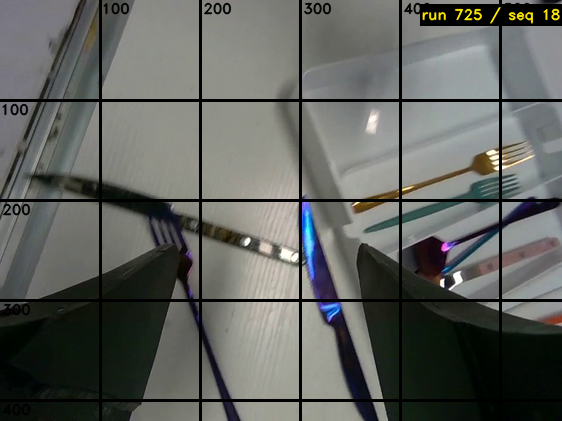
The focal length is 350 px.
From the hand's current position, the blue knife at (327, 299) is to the right.
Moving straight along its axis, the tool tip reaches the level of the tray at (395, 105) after 23.1 centimeters.
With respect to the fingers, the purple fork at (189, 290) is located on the left.
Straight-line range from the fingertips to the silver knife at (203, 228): 15.5 centimeters.
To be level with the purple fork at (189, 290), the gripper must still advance 4.9 centimeters.
